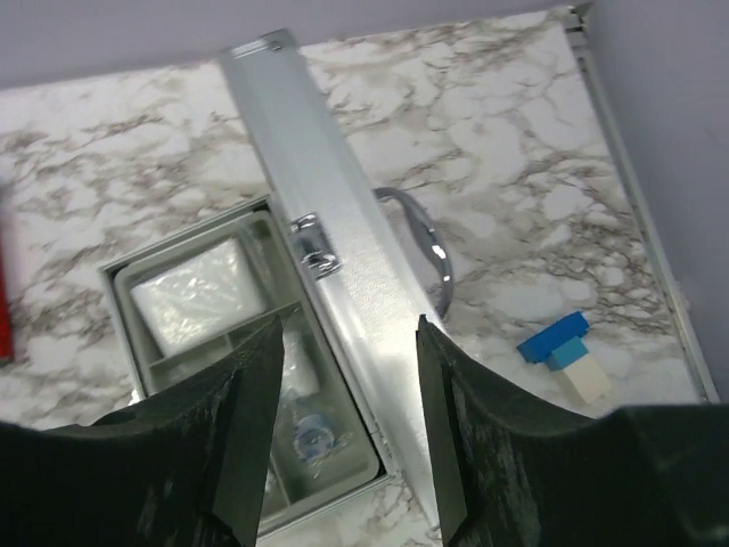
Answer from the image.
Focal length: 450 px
(1) Checking: how far is the blue-and-white block located at (562, 356) from my camera right now?
A. 16.8 inches
B. 8.7 inches
Solution: A.
(2) is the camera less than 40 inches away from the spot at (563, 375)
A. No
B. Yes
Solution: B.
(3) What's the range from the camera to the spot at (472, 75)?
A. 10.5 inches
B. 21.9 inches
C. 5.1 inches
D. 2.4 inches
Solution: B.
(4) Please tell me the depth of the spot at (333, 392) as seen from the camera.
A. 1.5 inches
B. 6.5 inches
C. 3.1 inches
D. 13.6 inches
Solution: D.
(5) What's the camera depth reading for the spot at (140, 24)?
A. 20.4 inches
B. 12.2 inches
Solution: A.
